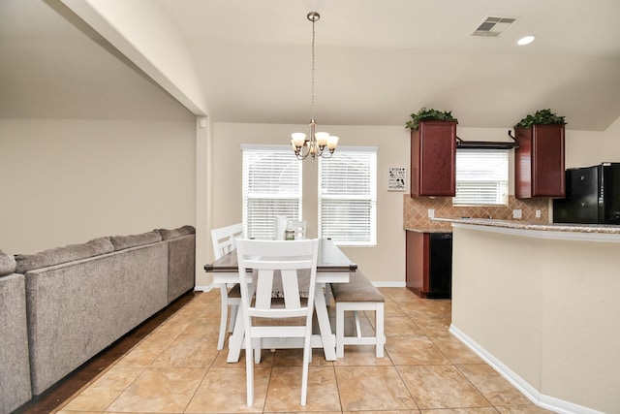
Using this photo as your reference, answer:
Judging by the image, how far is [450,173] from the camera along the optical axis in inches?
150

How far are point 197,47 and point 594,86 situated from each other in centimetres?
499

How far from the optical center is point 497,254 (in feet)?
6.79

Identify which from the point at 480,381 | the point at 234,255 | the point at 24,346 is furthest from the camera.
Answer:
the point at 234,255

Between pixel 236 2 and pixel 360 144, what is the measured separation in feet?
7.62

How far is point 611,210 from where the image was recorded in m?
3.48

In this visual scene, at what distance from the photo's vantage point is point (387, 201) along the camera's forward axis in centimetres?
419

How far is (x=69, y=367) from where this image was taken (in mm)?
1890

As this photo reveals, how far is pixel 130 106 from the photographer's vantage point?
13.8 feet

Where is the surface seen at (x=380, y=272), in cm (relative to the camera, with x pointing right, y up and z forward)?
(103, -97, 421)

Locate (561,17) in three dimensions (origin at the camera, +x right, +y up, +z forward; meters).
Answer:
(2.47, 1.85, 2.82)

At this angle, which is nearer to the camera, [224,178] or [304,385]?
[304,385]

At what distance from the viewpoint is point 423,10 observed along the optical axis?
2.70 m

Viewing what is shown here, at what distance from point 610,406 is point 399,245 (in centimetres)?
275

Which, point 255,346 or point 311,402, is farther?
point 255,346

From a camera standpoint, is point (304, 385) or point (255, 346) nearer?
point (304, 385)

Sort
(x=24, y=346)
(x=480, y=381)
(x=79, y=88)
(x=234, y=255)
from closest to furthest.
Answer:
(x=24, y=346)
(x=480, y=381)
(x=234, y=255)
(x=79, y=88)

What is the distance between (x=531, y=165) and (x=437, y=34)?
7.46 ft

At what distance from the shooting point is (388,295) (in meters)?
3.81

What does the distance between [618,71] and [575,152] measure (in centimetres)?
112

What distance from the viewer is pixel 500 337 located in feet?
6.66

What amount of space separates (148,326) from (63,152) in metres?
3.36

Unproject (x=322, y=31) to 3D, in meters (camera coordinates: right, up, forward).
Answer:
(0.13, 1.84, 3.00)
